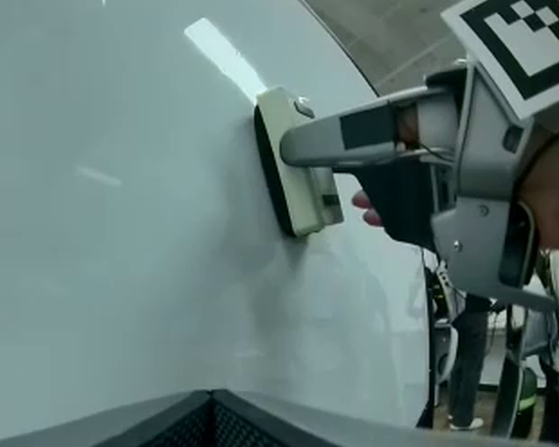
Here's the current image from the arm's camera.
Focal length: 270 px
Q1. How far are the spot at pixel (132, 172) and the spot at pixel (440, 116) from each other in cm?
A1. It comes to 16.8 cm.

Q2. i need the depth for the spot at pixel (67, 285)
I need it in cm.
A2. It's 9.0 cm away.

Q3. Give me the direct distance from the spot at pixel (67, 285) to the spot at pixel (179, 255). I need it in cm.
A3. Best guess: 6.1 cm.

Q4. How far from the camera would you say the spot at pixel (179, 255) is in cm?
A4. I'd say 13.9 cm.

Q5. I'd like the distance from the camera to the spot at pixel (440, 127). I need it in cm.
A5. Depth: 14.3 cm.

